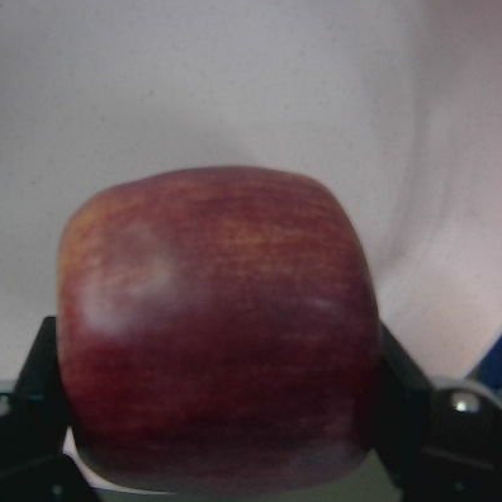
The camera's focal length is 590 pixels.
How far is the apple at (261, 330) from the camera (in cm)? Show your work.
Real size ~ 6.5 cm
Opposite edges: (58, 330), (379, 330)
Size in pixels = 379 - 58 = 321 px
Depth = focal length * real size / size in pixels = 590 * 6.5 / 321 = 11.9 cm
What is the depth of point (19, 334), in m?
0.191
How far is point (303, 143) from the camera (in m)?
0.163
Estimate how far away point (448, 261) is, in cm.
16.2
